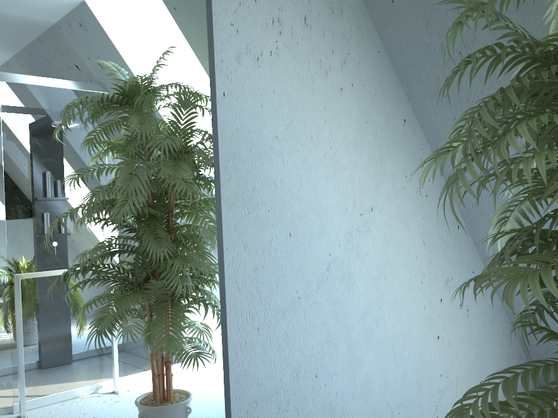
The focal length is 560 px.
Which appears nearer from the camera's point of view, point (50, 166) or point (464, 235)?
point (50, 166)

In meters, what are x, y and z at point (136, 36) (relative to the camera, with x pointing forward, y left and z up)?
(1.59, 0.41, 0.49)

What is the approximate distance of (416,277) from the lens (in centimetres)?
243

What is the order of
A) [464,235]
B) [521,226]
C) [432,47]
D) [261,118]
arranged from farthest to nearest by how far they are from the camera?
[464,235], [432,47], [261,118], [521,226]

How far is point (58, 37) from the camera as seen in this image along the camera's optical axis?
4.72 feet

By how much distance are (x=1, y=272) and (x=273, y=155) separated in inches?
36.4

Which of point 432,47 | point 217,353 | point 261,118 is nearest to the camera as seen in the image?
point 217,353

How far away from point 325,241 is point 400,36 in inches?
35.6

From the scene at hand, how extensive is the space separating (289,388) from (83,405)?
722 millimetres

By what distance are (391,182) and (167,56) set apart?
1109 mm

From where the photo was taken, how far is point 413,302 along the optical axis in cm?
241

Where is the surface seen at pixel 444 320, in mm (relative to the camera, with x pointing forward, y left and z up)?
(2563, -759, -511)

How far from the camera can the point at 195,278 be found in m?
1.69

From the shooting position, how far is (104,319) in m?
1.49

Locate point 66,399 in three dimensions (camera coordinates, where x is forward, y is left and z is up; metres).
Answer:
(1.42, 0.54, -0.49)

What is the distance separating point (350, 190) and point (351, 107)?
0.33 metres

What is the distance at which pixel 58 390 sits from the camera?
1403 millimetres

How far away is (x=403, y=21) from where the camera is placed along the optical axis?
221cm

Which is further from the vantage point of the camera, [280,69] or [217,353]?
[280,69]

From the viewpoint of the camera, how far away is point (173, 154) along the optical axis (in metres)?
1.65

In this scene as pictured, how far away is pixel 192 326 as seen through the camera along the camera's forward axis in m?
1.68

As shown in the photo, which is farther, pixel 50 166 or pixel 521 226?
pixel 521 226

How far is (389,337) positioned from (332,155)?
0.79m
